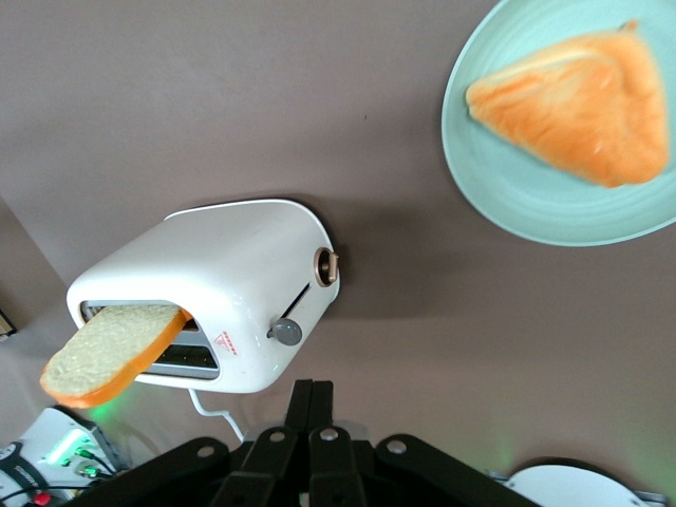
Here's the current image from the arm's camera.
Which of these is closer to the viewer: the bread located at (x=111, y=351) or the copper dial located at (x=329, y=266)?
=> Pretty sure it's the bread.
What distance is the grey toaster button located at (x=285, y=332) from the camera at (cm)?
=> Around 31.3 centimeters.
Give me the depth of point (x=264, y=270). Use cm.
=> Somewhere near 33.3 centimeters.
How much distance separates the camera from point (x=300, y=222) (cm)?
=> It's 39.6 centimeters away.
